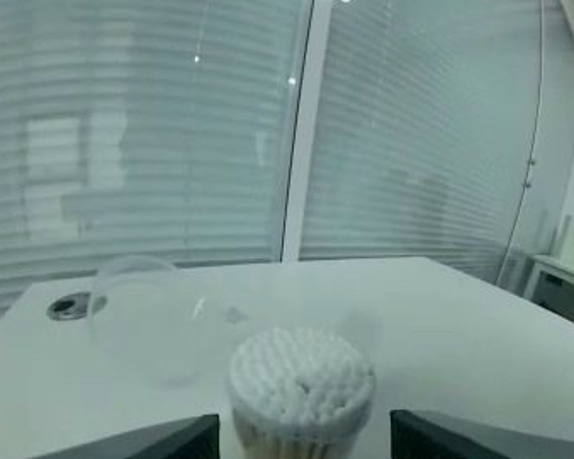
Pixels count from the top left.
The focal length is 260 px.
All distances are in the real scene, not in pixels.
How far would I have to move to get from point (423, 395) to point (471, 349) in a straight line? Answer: The 3D distance between point (423, 395) and point (471, 349) comes to 11.0 centimetres.
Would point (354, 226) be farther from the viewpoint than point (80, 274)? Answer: yes
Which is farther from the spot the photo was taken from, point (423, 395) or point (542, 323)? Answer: Comparing point (423, 395) with point (542, 323), the object at greater depth is point (542, 323).
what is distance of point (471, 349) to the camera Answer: Point (471, 349) sits 21.0 centimetres from the camera.
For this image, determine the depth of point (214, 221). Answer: Looking through the camera, point (214, 221) is about 39.3 centimetres away.
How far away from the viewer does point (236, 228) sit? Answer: From the lens, point (236, 228) is about 41.0 centimetres away.
